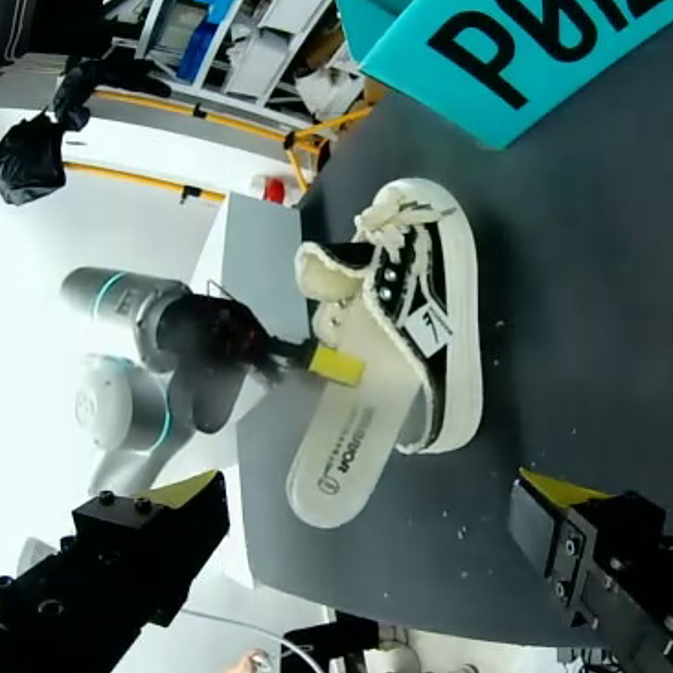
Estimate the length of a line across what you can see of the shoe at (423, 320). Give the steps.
Actual span ≈ 18.5 cm
Edge pixels: (354, 223), (481, 402)
Span in the image = √((481 - 354)² + (402 - 223)²) = 219 px
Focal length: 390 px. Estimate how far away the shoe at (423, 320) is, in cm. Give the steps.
Depth = focal length × actual span / span in the image = 390 × 18.5 / 219 = 32.9 cm
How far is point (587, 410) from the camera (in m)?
0.225
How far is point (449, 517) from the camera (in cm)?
30.9
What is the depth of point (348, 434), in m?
0.279
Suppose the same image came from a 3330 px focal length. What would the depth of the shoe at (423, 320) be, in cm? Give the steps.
Depth = focal length × actual span / span in the image = 3330 × 18.5 / 219 = 281.3 cm
